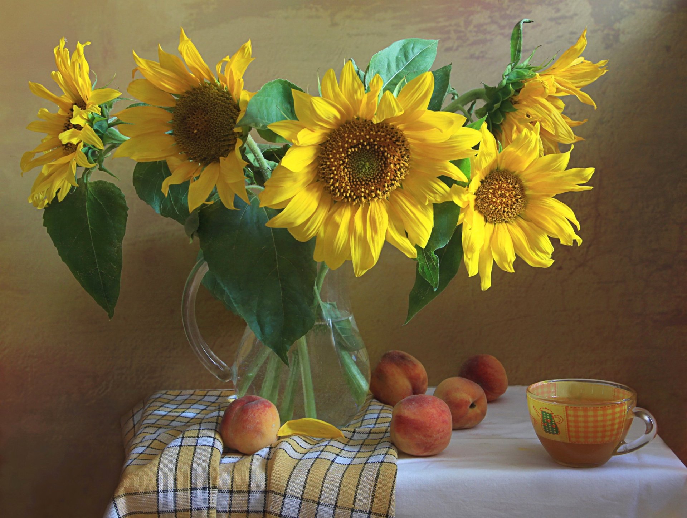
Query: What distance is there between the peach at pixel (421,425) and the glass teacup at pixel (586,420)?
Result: 17.2 cm
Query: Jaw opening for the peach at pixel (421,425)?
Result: 6.6 cm
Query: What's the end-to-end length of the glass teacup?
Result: 13.4 cm
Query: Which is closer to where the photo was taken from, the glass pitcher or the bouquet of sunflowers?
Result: the bouquet of sunflowers
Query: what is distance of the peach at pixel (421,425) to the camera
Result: 97.8 cm
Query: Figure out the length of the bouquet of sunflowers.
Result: 56.7 cm
